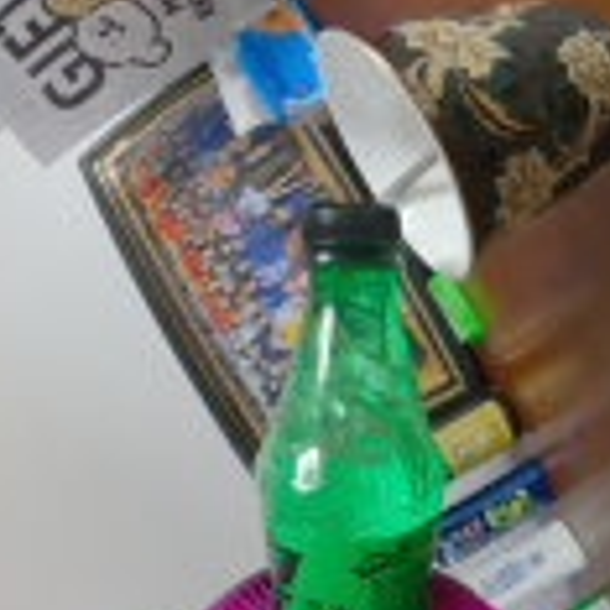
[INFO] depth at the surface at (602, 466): 29.9 centimetres
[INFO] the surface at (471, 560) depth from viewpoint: 62.6 centimetres
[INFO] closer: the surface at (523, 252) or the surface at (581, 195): The surface at (581, 195)
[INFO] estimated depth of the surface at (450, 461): 49.5 centimetres
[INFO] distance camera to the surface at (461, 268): 13.8 centimetres
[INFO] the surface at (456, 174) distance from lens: 10.0 centimetres
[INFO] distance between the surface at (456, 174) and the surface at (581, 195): 13.5 centimetres
